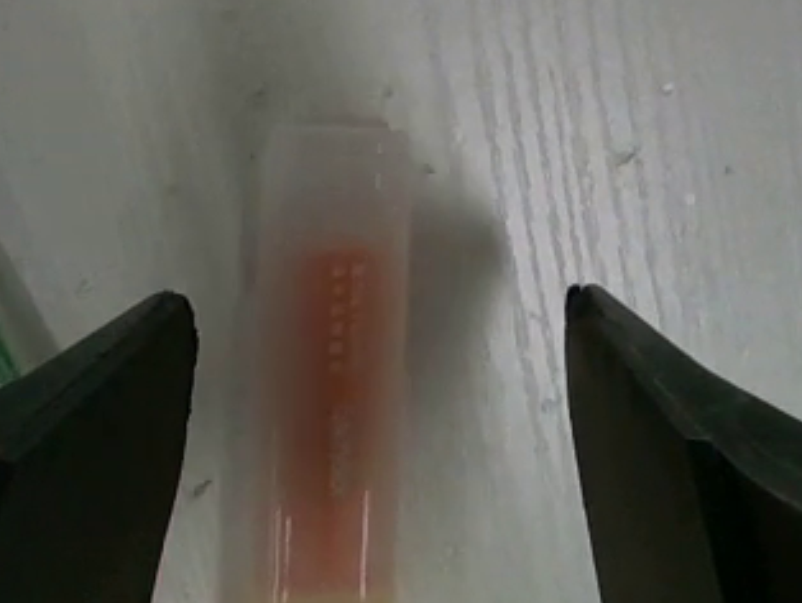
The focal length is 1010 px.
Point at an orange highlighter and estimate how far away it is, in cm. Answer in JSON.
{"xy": [333, 274], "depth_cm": 15.5}
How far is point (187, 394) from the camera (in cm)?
14.1
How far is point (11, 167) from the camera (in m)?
0.153
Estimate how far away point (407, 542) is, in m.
0.174
